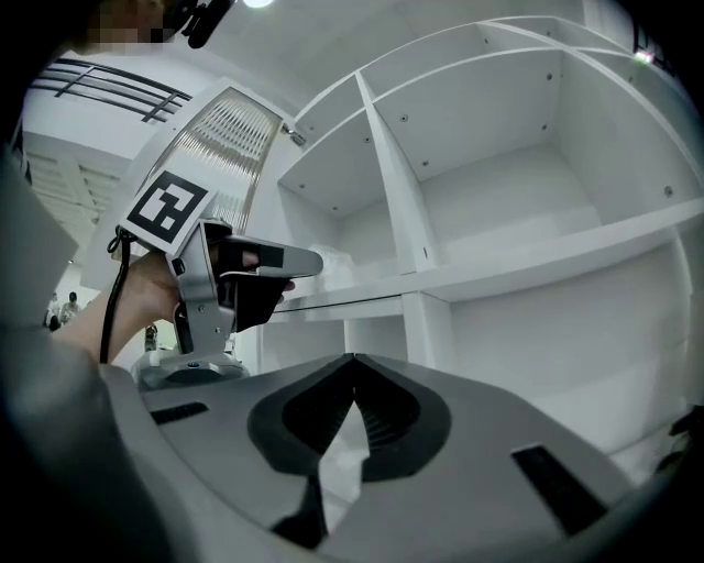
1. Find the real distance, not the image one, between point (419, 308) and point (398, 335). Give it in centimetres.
26.7 cm
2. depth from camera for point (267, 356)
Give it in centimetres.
26.3 cm
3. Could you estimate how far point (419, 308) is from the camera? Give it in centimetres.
12.1 cm
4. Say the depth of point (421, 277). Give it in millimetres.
122 mm
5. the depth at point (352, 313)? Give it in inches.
6.2 in
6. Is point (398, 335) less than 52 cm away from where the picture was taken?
yes
